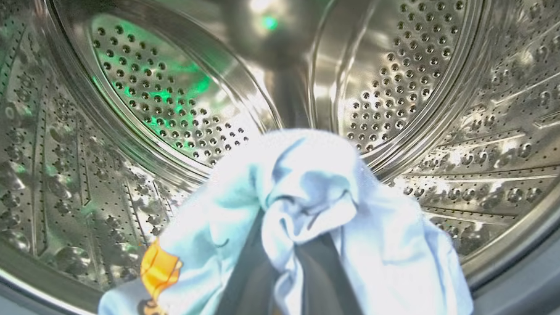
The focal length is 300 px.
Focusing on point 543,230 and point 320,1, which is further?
point 320,1

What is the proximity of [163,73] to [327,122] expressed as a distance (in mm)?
229

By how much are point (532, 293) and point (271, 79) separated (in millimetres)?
321

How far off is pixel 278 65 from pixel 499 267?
30.0cm

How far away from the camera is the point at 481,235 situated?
0.272 metres

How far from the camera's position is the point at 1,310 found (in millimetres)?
149

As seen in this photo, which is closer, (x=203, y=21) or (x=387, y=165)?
(x=203, y=21)

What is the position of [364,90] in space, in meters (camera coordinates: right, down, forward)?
(0.115, -0.090, 0.405)

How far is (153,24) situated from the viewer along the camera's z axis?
37.1 centimetres

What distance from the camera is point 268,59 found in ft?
1.201

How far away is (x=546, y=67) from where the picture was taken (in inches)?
10.17

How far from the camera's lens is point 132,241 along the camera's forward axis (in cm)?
34.3

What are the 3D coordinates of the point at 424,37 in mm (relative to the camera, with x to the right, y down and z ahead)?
(183, -153, 368)

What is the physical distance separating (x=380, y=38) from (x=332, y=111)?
0.108m

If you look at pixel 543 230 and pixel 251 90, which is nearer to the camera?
pixel 543 230

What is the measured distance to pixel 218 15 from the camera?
0.351 metres

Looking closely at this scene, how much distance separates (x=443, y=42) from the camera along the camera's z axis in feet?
1.216

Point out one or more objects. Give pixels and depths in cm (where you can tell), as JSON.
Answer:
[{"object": "steel drum", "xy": [427, 53], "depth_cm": 37.8}, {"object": "blue garment", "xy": [335, 195]}]
